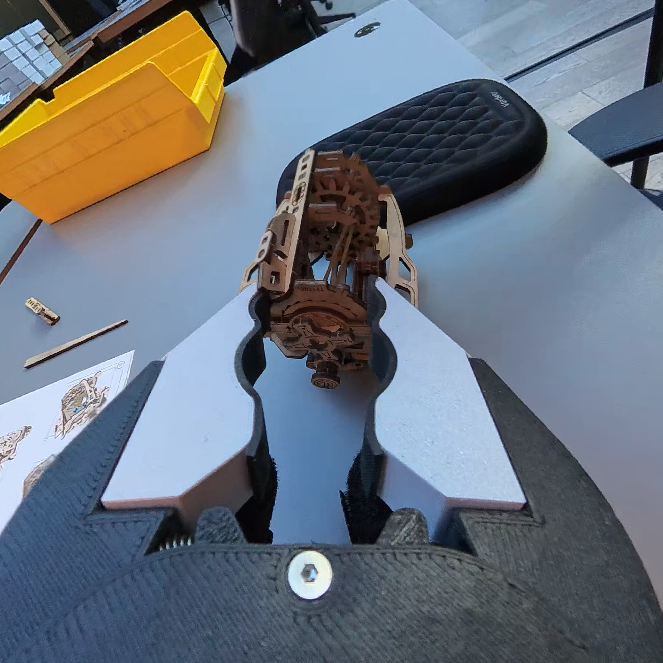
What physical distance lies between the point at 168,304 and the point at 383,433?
0.252 metres

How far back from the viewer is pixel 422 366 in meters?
0.092

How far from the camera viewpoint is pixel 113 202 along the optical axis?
0.460 metres

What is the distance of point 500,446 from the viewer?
7.4 cm

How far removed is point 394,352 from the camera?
0.097 m

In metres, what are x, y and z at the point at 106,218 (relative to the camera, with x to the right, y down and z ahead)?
(-0.273, -0.138, 0.439)

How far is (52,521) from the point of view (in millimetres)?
60

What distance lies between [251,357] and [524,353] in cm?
12.2

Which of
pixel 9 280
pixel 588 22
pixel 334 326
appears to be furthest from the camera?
pixel 588 22

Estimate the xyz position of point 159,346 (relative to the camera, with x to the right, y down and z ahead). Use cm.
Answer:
(-12.0, 1.0, 25.8)

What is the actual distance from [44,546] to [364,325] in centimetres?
10.9

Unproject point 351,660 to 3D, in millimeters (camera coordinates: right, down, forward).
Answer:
(2, 38, 45)

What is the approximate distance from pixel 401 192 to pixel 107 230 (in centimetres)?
35.5

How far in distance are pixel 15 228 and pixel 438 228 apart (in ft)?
2.133

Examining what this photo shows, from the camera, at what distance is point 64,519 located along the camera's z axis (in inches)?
2.39

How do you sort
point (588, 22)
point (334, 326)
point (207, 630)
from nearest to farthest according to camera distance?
1. point (207, 630)
2. point (334, 326)
3. point (588, 22)

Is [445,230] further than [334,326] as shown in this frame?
Yes

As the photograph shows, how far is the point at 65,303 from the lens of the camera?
0.350 metres

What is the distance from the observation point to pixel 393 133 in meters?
0.269

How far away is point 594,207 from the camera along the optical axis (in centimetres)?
19.2

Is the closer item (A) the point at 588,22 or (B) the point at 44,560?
(B) the point at 44,560

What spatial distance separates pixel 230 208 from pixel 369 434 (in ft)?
1.015

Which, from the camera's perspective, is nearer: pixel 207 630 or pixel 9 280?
pixel 207 630
